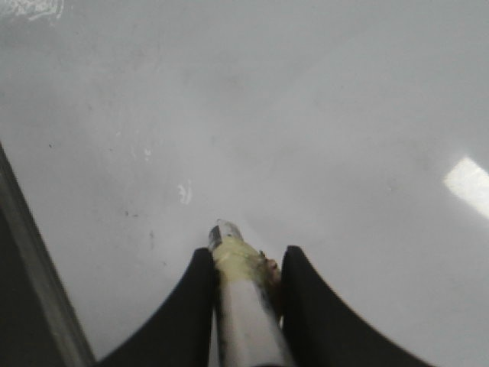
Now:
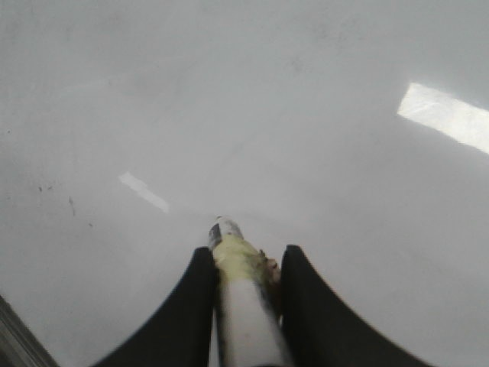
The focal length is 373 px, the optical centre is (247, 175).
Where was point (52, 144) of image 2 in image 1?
[148, 175]
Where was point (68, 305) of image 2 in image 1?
[124, 329]
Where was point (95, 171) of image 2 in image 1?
[180, 215]
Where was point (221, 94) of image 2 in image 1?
[312, 182]
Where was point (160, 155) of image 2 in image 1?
[241, 220]
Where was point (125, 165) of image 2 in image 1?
[208, 218]
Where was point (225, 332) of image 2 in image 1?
on the gripper
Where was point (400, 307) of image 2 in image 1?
out of view
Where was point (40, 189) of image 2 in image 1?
[126, 213]
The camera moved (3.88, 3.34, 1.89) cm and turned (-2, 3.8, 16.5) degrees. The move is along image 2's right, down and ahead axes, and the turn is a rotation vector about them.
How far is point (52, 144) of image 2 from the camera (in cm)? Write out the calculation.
Same point in image 1: (148, 175)
Lens distortion: small
With the camera's turn undone = (148, 175) rotated by (2, -3.8, -16.5) degrees = (124, 194)
Parallax in x = 124 - 52 = 72 px
Pixels from centre = 124 - 247 = -123 px
Depth = (focal length * move right - pixels from centre * move ahead) / parallax = (373 * 3.88 - (-123) * 1.89) / 72 = (1447.24 - (-232.47)) / 72 = 1679.71 / 72 = 23.3 cm
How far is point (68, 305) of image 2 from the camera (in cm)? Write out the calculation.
Same point in image 1: (124, 329)
Lens distortion: small
With the camera's turn undone = (124, 329) rotated by (2, -3.8, -16.5) degrees = (146, 349)
Parallax in x = 146 - 68 = 78 px
Pixels from centre = 146 - 247 = -101 px
Depth = (focal length * move right - pixels from centre * move ahead) / parallax = (373 * 3.88 - (-101) * 1.89) / 78 = (1447.24 - (-190.89)) / 78 = 1638.13 / 78 = 21.0 cm
